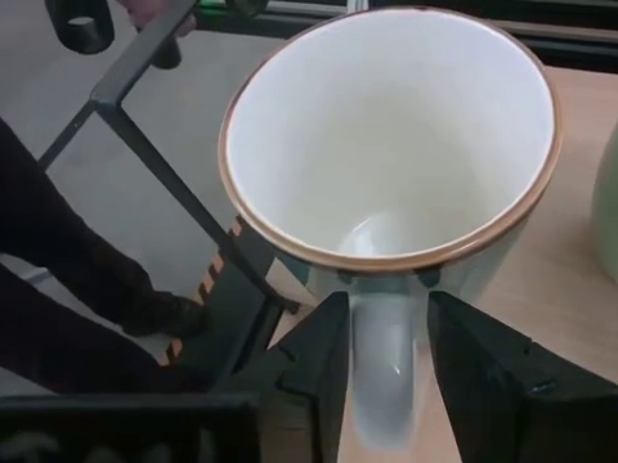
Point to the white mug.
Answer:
(385, 129)

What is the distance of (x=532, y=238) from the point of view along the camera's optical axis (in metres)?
0.207

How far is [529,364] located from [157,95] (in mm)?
1743

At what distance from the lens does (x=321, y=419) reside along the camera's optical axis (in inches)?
2.55

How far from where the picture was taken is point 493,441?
66mm

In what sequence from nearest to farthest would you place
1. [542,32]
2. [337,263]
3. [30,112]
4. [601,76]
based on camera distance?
[337,263], [601,76], [542,32], [30,112]

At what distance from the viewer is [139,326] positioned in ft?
3.180

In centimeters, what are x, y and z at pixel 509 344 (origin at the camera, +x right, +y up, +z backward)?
(3.5, -2.0, -7.0)

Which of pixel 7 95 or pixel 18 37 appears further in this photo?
pixel 18 37

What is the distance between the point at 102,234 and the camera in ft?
4.360

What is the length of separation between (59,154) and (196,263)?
773 mm

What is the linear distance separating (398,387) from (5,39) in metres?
2.584

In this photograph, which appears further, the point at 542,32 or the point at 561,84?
the point at 542,32

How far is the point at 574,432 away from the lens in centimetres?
4.5

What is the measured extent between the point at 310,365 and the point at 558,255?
18.4 centimetres

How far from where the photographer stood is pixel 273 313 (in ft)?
0.880

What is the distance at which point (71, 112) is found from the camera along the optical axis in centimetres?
166.9

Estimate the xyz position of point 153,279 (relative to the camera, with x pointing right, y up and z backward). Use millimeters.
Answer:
(-425, -134, -1195)
